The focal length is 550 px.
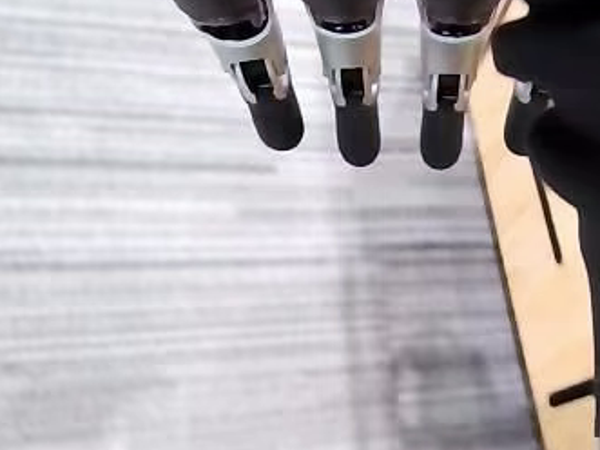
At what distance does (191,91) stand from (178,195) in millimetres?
156

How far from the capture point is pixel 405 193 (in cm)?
74.1

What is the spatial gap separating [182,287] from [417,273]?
0.280 meters

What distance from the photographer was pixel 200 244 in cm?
69.2

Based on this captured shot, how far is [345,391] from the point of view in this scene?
61.2cm

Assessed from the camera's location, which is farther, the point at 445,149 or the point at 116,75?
the point at 116,75

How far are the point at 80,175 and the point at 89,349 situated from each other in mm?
212

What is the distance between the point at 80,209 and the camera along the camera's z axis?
0.702 meters

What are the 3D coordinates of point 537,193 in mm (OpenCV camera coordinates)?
(240, -35, 535)

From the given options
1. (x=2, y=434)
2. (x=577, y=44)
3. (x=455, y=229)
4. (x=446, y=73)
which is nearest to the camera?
(x=577, y=44)

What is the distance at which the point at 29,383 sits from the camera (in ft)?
1.992

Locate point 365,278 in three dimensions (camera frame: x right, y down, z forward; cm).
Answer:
(8.1, 6.6, 67.9)

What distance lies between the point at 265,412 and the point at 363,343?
13.4cm

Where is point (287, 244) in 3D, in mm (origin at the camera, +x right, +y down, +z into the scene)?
(-14, 24, 698)

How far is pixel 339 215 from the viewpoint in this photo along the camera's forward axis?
0.721 m

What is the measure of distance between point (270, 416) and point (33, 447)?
0.223 meters

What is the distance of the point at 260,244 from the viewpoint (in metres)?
0.697

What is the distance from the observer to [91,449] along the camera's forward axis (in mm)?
578

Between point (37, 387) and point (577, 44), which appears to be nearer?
point (577, 44)

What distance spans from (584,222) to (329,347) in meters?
0.573

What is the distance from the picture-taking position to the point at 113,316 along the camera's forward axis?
64.4 cm

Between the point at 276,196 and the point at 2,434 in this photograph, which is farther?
the point at 276,196

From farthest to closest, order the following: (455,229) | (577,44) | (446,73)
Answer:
(455,229) > (446,73) > (577,44)
